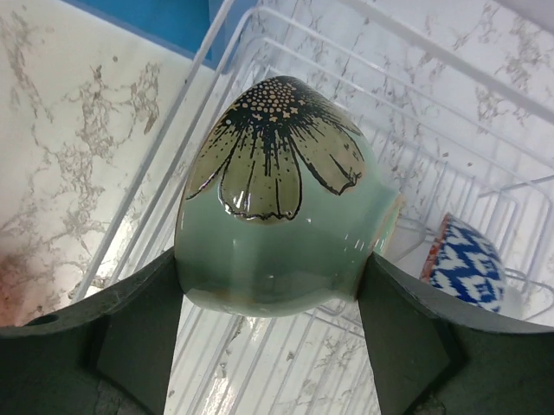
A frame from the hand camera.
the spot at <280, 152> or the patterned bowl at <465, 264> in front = The spot at <280, 152>.
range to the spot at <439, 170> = 0.324 meters.
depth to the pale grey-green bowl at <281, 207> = 0.116 meters.
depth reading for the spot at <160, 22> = 0.278 meters.
